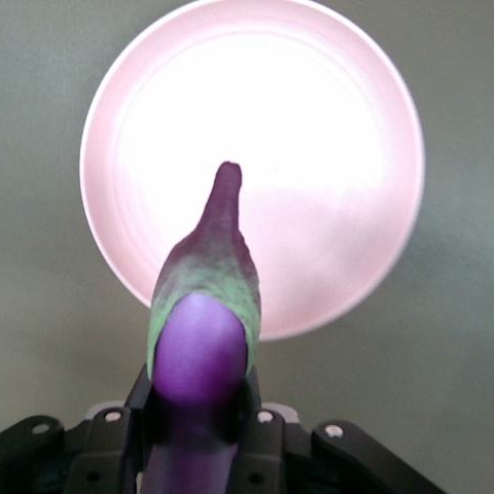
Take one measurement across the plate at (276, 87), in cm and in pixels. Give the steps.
Physical size ≈ 20.1 cm
Edges: (90, 111), (417, 210)
Size in pixels = √((417 - 90)² + (210 - 111)²) = 342 px
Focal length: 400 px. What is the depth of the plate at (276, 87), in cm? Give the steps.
Distance from the camera = focal length · physical size / size in pixels = 400 · 20.1 / 342 = 23.5 cm
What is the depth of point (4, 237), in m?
0.273
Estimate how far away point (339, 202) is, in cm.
25.3
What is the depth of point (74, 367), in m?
0.294
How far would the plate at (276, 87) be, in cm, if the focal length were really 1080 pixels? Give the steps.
Distance from the camera = focal length · physical size / size in pixels = 1080 · 20.1 / 342 = 63.5 cm
